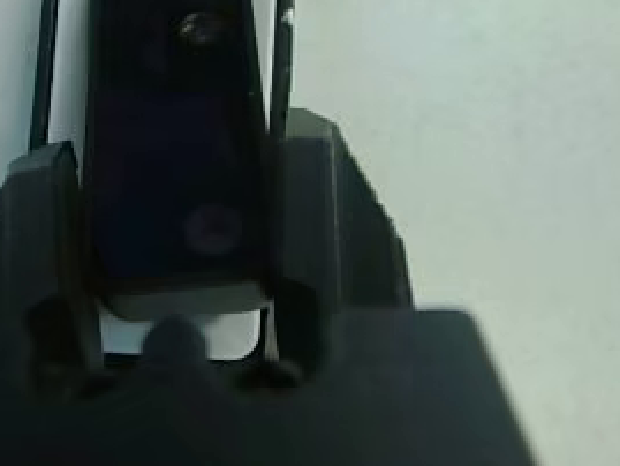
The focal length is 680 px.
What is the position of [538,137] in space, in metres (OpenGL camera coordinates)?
(0.050, 0.022, -0.161)

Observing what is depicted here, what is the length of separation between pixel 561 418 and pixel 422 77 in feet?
0.257

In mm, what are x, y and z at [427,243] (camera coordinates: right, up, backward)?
(25, -2, -156)

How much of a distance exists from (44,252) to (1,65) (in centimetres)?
7.8

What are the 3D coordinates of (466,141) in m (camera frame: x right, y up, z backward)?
(0.034, 0.020, -0.158)

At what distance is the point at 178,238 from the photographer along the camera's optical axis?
101 millimetres

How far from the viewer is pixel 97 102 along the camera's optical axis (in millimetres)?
109

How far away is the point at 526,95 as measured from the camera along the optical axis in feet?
0.529

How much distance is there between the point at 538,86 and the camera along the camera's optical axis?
162 millimetres

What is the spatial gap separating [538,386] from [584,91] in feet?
0.216

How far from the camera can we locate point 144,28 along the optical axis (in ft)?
0.372

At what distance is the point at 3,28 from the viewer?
14.0 centimetres

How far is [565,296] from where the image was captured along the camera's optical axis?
0.161 meters

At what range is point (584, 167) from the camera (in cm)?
16.3

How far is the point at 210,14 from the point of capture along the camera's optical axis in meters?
0.114
